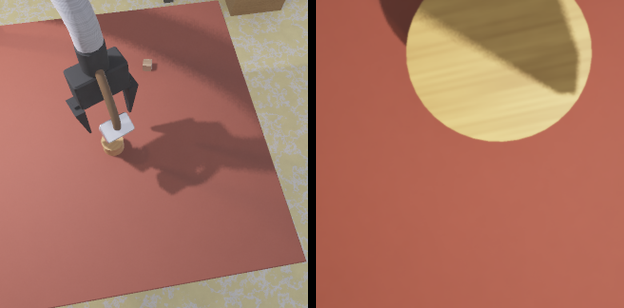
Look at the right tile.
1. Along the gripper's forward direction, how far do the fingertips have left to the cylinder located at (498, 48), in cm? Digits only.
4.0
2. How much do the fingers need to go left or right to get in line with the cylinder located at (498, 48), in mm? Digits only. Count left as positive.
-12
